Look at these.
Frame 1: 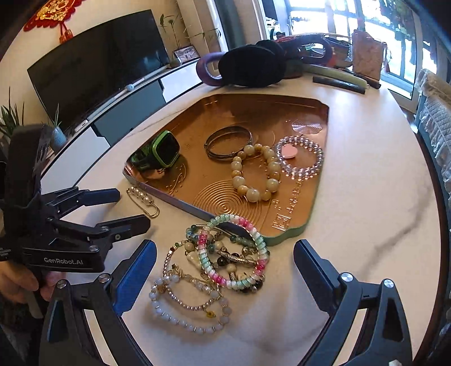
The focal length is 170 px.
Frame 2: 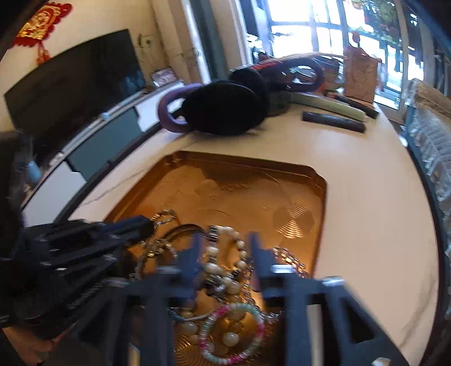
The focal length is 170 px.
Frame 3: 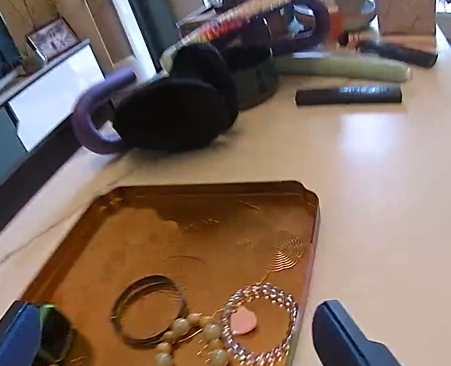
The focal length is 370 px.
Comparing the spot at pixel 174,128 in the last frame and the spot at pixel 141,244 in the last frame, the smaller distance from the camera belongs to the spot at pixel 141,244 in the last frame.
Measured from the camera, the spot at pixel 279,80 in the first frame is 332 mm away.
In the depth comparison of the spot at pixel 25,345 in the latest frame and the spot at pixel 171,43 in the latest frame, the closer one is the spot at pixel 25,345 in the latest frame.
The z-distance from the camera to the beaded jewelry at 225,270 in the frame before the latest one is 142 mm.
